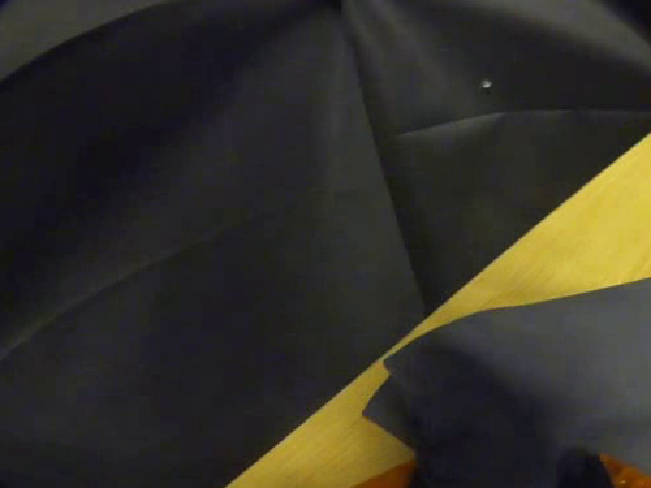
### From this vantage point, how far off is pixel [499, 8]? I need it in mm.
The camera is 412 mm from pixel [499, 8].

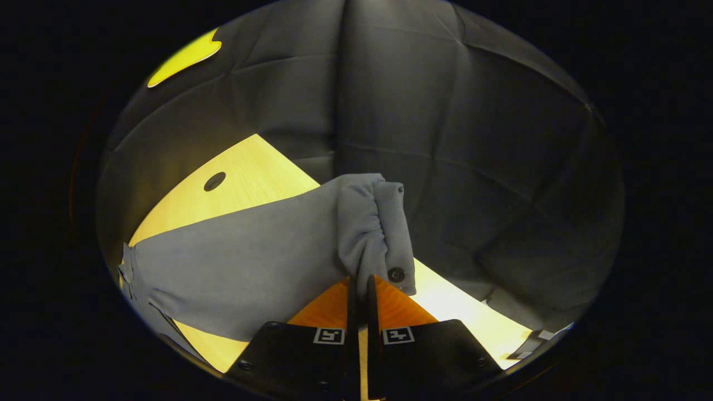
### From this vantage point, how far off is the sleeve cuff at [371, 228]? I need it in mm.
The camera is 153 mm from the sleeve cuff at [371, 228].

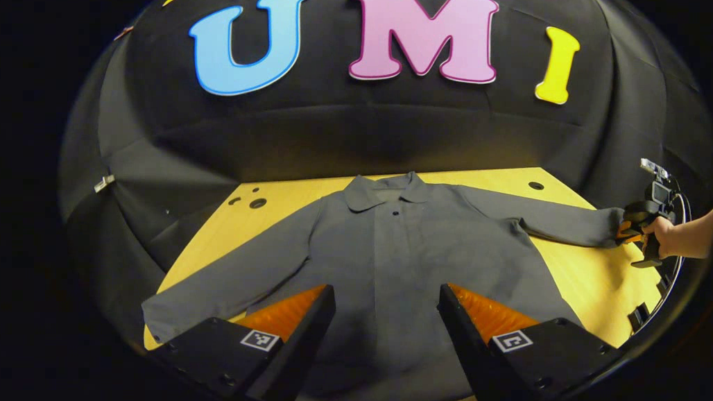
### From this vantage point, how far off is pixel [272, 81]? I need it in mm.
The camera is 426 mm from pixel [272, 81].

